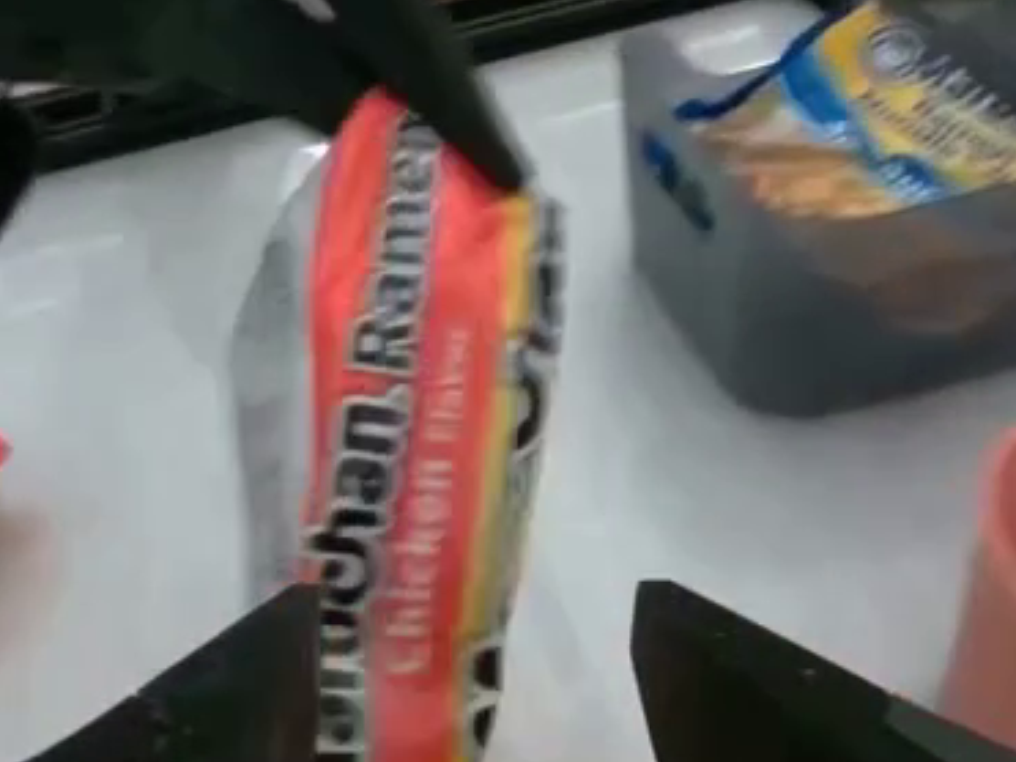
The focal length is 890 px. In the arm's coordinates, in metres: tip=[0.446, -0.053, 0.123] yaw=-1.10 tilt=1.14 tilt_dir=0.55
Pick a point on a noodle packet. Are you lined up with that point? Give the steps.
Noodle packet: at (401, 516)
Spot straight below the gripper: (484, 664)
Offset right in the image ~ -0.009 m
Offset up in the image ~ 0.013 m
Image right, in the arm's axes = (cos(yaw), sin(yaw)) = (cos(-1.10), sin(-1.10)) = (0.454, -0.891)
Image up, in the arm's axes = (-sin(yaw), cos(yaw)) = (0.891, 0.454)
Move = offset right * image right + offset up * image up = -0.009 * (0.454, -0.891) + 0.013 * (0.891, 0.454) = (0.007, 0.014) m
Goal = tip + move = (0.446, -0.053) + (0.007, 0.014) = (0.453, -0.039) m
Distance to move = sqrt(0.007**2 + 0.014**2) = 0.016 m
Lined up (within 0.02 m)? 0.016 < 0.02, so yes
